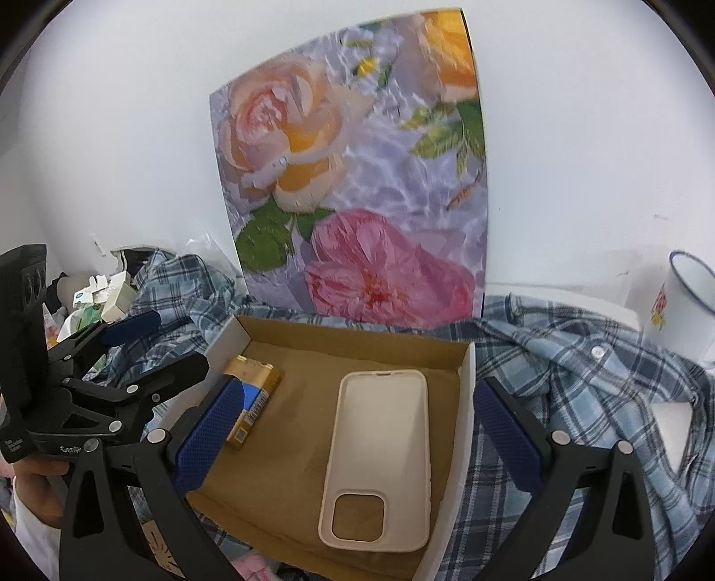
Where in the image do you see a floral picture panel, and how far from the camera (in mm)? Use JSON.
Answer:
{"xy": [358, 193], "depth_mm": 226}

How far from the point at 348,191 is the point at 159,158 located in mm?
364

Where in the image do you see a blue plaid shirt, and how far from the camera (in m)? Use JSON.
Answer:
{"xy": [581, 371], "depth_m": 0.147}

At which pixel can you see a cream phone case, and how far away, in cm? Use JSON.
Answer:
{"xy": [380, 456], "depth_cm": 17.5}

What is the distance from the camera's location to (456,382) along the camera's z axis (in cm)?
20.7

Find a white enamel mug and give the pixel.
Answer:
(684, 303)

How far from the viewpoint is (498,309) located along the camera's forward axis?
9.31 inches

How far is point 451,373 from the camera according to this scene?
0.701 ft

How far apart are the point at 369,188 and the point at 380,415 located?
0.606 ft

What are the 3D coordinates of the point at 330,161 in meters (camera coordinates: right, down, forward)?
(-0.024, -0.121, 0.222)

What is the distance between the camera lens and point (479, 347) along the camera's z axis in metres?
0.218

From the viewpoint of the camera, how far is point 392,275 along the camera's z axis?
25.1cm

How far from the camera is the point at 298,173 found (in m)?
0.240

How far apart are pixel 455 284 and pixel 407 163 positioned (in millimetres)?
109

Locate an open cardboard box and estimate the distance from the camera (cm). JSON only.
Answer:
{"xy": [353, 333], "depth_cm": 22.8}

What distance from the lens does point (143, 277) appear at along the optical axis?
1.269ft

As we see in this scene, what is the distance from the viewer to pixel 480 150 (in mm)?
167

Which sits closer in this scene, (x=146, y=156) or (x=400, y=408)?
(x=400, y=408)

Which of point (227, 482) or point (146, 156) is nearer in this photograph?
point (227, 482)

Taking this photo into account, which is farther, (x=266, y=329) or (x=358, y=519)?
(x=266, y=329)

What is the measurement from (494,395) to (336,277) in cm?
21.3

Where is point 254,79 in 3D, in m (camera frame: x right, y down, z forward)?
(-0.107, -0.228, 0.205)
